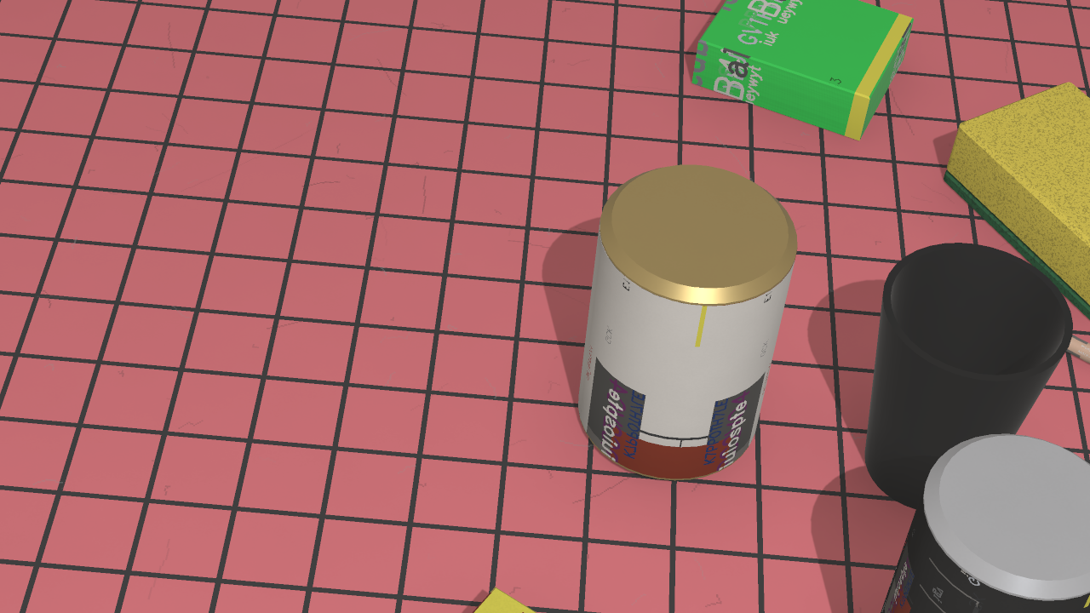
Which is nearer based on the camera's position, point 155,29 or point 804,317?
point 804,317

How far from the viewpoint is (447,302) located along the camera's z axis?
0.809 meters

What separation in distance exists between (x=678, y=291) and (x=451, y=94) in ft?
0.884

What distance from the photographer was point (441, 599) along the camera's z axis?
703mm

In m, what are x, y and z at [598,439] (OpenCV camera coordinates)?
(0.021, 0.053, 0.749)

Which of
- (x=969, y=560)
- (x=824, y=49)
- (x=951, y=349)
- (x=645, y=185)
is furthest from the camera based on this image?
(x=824, y=49)

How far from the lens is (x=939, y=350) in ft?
2.472

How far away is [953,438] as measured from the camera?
2.313 ft

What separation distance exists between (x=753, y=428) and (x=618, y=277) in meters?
0.107

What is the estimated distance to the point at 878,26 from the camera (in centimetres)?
91.9

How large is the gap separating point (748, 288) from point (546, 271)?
0.554ft

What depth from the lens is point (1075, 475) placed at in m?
0.606

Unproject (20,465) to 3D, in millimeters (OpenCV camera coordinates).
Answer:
(-206, 62, 733)

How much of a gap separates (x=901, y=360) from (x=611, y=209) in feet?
0.396

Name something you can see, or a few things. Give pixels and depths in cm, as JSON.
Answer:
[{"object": "cup", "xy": [963, 330], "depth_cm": 74.6}]

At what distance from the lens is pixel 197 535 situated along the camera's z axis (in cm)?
71.6

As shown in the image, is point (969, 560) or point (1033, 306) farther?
point (1033, 306)

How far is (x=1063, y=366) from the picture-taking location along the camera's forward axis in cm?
80.7
